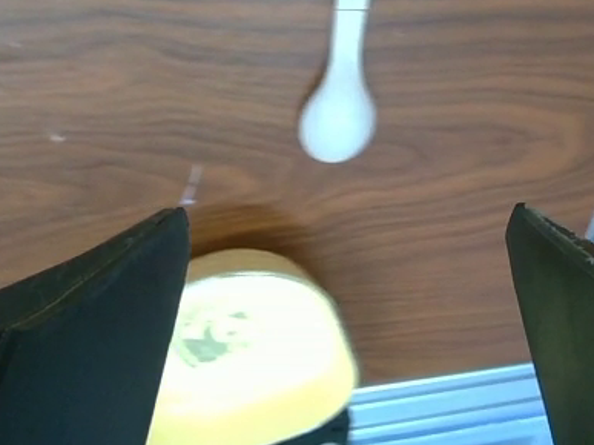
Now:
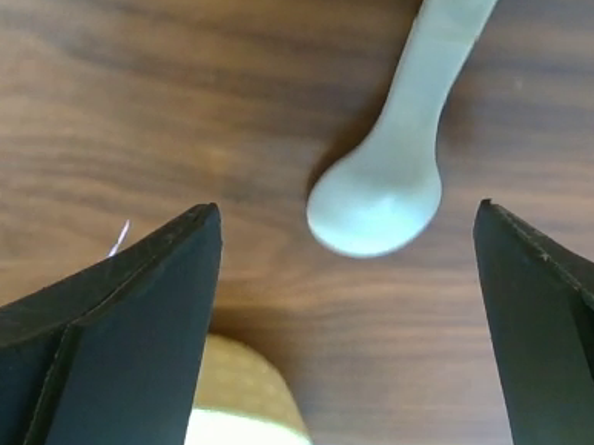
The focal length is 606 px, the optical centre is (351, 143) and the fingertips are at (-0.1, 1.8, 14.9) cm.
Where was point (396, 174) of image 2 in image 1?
[346, 104]
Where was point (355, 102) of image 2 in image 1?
[312, 60]
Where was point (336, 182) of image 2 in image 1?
[313, 115]
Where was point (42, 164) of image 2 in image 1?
[150, 129]
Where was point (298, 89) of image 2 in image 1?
[281, 57]
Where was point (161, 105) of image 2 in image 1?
[212, 78]
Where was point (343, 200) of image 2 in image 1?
[319, 127]
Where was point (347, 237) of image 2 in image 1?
[327, 151]
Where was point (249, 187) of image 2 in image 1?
[264, 127]
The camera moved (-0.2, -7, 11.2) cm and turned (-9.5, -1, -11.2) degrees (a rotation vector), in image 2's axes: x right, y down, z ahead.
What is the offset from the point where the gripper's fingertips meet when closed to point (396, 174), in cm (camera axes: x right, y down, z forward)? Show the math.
Match in image 1: (346, 104)
Lens distortion: small
With the camera's turn undone = (346, 104) rotated by (9.5, 1, 11.2) degrees = (374, 3)
Parallax in y = 3 - 174 = -171 px
Pixels from centre = 3 - 143 = -140 px
Depth = (focal length · move down - pixels from centre · move ahead) / parallax = (606 · (-7) - (-140) · 11.2) / (-171) = (-4242 - (-1568)) / (-171) = -2674 / (-171) = 15.6 cm
Right of the camera = (x - centre x) · depth / focal length = (396 - 351) · 15.6 / 606 = 1.2 cm
Down from the camera = (y - centre y) · depth / focal length = (174 - 143) · 15.6 / 606 = 0.8 cm
From the fingertips = (right, down, depth) - fingertips = (1.2, 0.8, 15.6) - (-0.1, 1.8, 14.9) = (1.3, -1.0, 0.7) cm
Is that point where the fingertips would close? maybe
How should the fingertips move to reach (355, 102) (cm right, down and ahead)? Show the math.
Match in image 1: (312, 60)
Lens distortion: small
With the camera's turn undone = (312, 60) rotated by (9.5, 1, 11.2) degrees = (349, -50)
Parallax in y = -50 - 102 = -152 px
Pixels from centre = -50 - 143 = -193 px
Depth = (focal length · move down - pixels from centre · move ahead) / parallax = (606 · (-7) - (-193) · 11.2) / (-152) = (-4242 - (-2161.6)) / (-152) = -2080.4 / (-152) = 13.7 cm
Right of the camera = (x - centre x) · depth / focal length = (355 - 351) · 13.7 / 606 = 0.1 cm
Down from the camera = (y - centre y) · depth / focal length = (102 - 143) · 13.7 / 606 = -0.9 cm
From the fingertips = (right, down, depth) - fingertips = (0.1, -0.9, 13.7) - (-0.1, 1.8, 14.9) = (0.2, -2.7, -1.2) cm
Is that point where the fingertips would close? no
